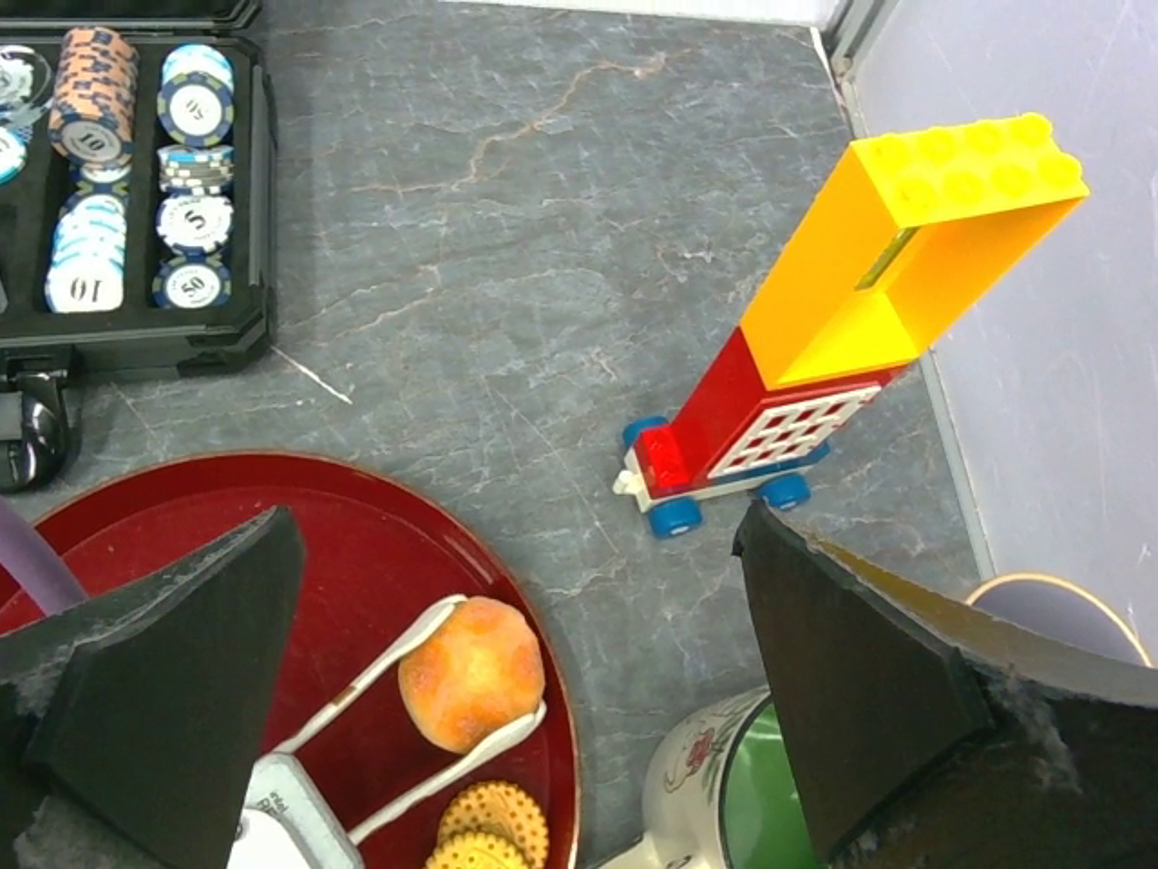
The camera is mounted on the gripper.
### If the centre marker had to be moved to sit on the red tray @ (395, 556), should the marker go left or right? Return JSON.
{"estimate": "left"}

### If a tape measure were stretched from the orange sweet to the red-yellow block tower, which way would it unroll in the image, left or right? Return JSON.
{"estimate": "right"}

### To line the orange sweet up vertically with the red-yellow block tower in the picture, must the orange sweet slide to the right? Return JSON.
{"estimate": "yes"}

